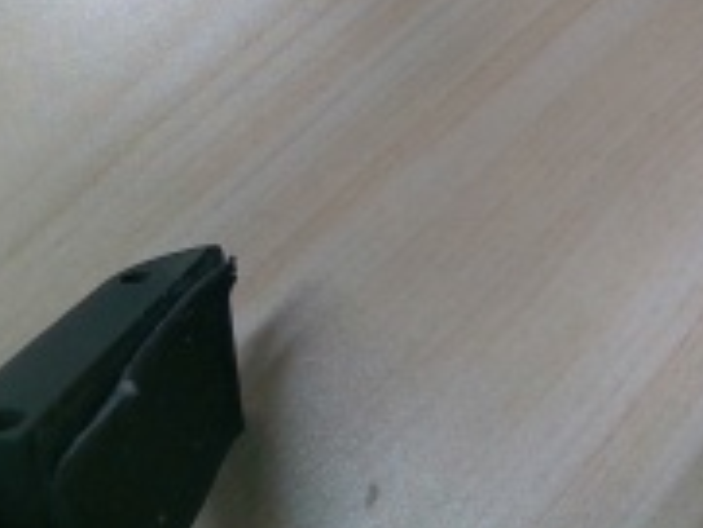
**What's the depth to the surface at <137, 444>?**
Around 7.5 centimetres.

**What's the depth to the surface at <36, 432>?**
Around 6.4 centimetres.

**What's the depth to the surface at <534, 355>?**
Around 10.5 centimetres.

**What's the depth to the surface at <401, 192>?**
Around 11.8 centimetres.

